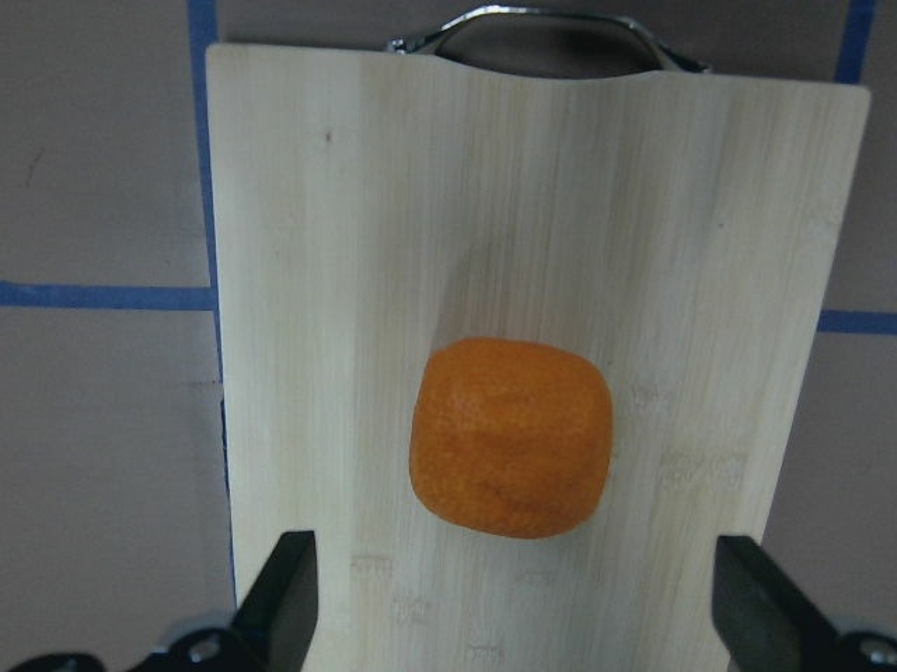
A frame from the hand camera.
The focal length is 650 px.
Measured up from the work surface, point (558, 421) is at 72 millimeters.
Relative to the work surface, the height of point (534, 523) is 78 millimeters.
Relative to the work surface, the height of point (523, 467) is 78 millimeters.
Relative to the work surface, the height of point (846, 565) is 0 millimeters.
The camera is 251 millimeters above the work surface.
